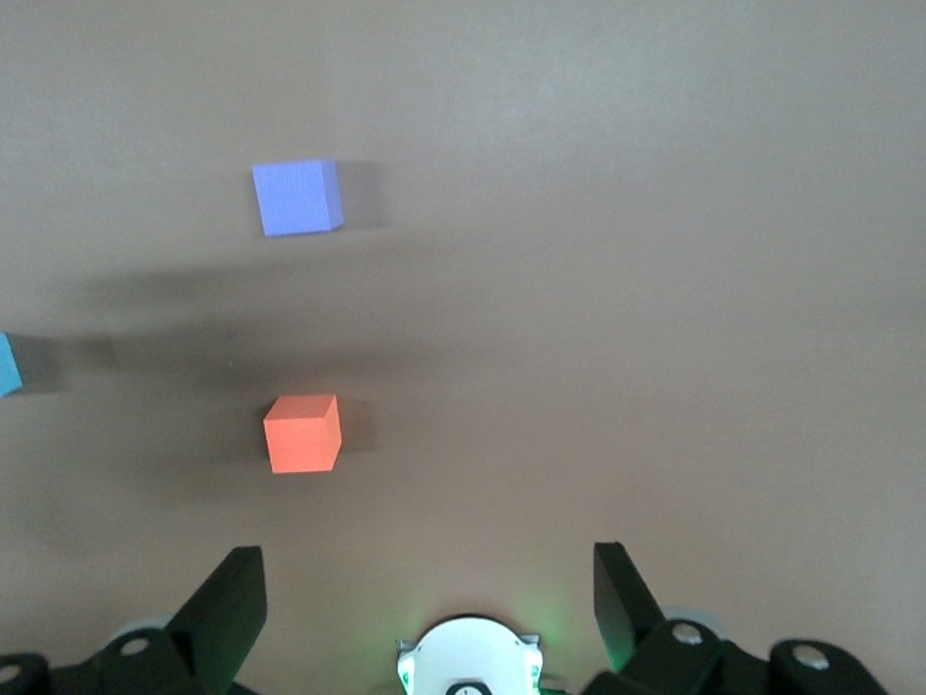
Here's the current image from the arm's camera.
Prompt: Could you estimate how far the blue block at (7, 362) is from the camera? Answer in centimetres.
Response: It's 58.4 cm away.

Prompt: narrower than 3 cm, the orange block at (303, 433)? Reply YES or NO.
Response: NO

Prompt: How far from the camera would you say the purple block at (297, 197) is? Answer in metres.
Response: Maybe 0.481 m.

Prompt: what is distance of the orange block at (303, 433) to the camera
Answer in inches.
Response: 21.9 in or so.

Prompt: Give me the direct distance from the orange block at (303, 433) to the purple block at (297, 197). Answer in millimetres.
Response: I get 228 mm.

